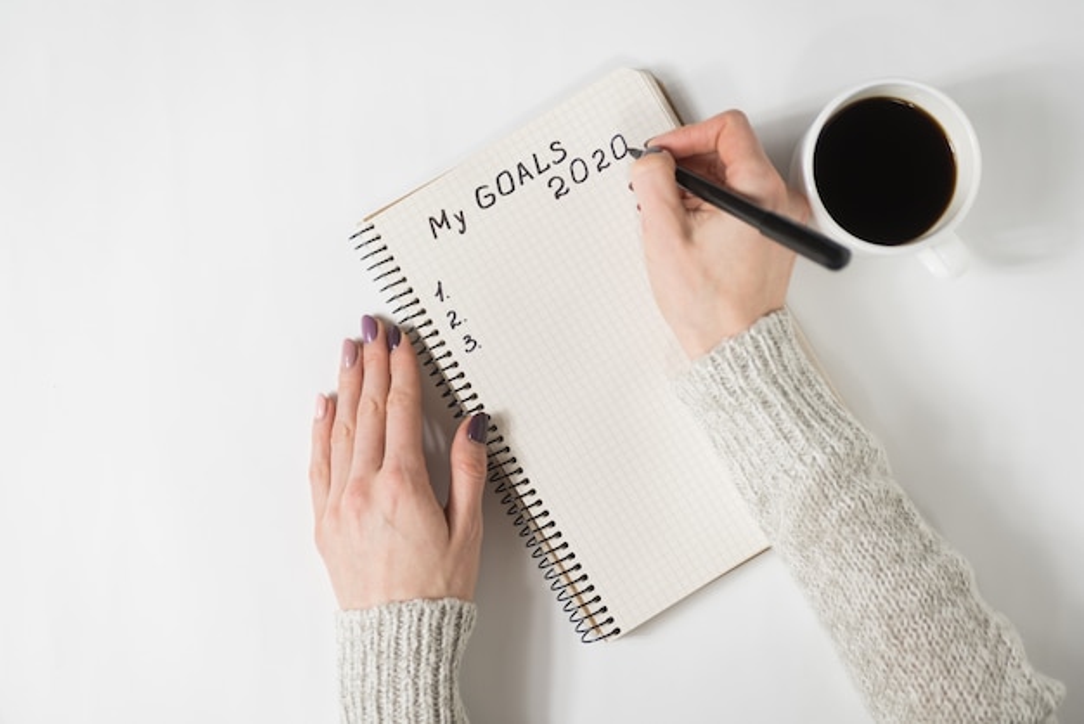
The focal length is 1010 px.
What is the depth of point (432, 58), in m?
0.592
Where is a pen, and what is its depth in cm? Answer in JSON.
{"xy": [764, 220], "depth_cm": 48.3}
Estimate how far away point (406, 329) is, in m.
0.584
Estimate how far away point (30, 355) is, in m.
0.607
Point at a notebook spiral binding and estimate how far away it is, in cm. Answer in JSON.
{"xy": [499, 452], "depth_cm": 56.5}
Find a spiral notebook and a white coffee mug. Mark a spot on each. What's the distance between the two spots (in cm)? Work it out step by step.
Spiral notebook: pixel (565, 355), depth ≈ 56.5 cm
White coffee mug: pixel (956, 205), depth ≈ 51.0 cm
Difference in the image plane ≈ 21.0 cm
Depth difference = 56.5 - 51.0 = 5.5 cm
Total distance = √(difference in the image plane² + depth difference²) = √(21.0² + 5.5²) = 21.7 cm
